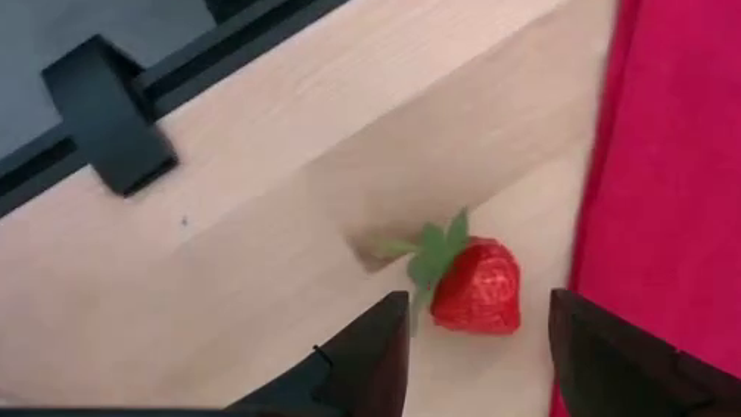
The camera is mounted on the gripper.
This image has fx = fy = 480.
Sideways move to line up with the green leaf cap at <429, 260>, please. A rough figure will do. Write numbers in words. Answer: Left one centimetre
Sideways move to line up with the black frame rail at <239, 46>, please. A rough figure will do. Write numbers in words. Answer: Left eight centimetres
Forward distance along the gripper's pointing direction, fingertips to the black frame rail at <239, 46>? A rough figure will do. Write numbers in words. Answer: Nine centimetres
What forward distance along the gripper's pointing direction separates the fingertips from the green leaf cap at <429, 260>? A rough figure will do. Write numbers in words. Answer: Four centimetres
